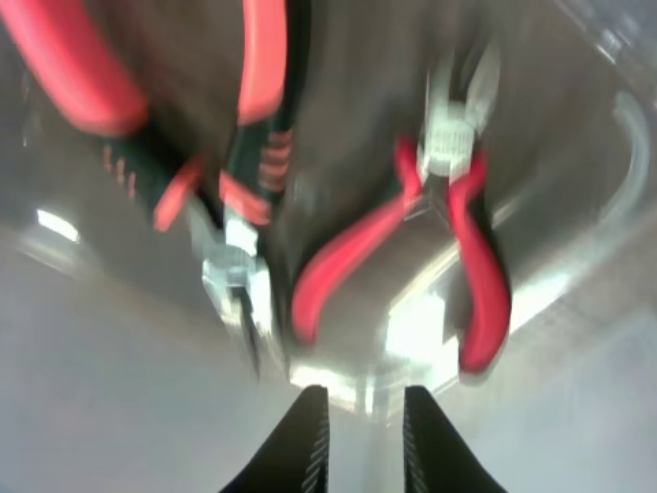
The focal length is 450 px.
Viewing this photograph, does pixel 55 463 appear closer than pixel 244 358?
No

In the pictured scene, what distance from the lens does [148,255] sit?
6.35 inches

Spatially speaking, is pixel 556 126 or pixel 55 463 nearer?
pixel 556 126

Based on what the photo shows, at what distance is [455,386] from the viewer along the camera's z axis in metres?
0.18

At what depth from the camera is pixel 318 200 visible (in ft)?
0.45

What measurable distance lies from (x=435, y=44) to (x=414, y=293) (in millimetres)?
81

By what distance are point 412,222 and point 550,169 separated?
0.04 meters

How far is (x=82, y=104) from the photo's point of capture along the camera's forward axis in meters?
0.11

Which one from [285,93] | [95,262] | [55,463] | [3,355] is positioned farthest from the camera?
[55,463]

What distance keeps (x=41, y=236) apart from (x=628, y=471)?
0.887 ft

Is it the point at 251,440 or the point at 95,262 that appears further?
the point at 251,440

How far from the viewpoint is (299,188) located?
136 millimetres

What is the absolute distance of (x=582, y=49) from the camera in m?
0.10

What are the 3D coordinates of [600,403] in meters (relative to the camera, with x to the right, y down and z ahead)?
(0.113, 0.065, 0.175)

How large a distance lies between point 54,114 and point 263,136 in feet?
0.23

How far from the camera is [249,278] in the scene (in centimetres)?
14.3

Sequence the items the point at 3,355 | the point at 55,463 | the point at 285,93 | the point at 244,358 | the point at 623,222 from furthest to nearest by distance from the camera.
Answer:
the point at 55,463, the point at 3,355, the point at 244,358, the point at 623,222, the point at 285,93

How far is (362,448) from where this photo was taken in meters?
0.21

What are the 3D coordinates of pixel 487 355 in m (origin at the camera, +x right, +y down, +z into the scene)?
(0.055, 0.038, 0.150)

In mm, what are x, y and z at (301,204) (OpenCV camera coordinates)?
(-8, -13, 139)

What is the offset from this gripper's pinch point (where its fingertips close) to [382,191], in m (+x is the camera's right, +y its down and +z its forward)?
(0.009, -0.051, 0.038)

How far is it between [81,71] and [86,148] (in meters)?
0.04

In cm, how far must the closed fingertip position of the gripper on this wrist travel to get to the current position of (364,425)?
12.0

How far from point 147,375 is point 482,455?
0.16 m

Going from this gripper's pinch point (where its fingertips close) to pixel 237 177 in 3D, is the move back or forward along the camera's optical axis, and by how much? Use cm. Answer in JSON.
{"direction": "forward", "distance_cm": 2.2}

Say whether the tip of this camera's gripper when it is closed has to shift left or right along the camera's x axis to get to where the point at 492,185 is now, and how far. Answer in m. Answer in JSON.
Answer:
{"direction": "right", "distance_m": 0.041}

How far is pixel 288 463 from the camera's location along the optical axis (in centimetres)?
6.2
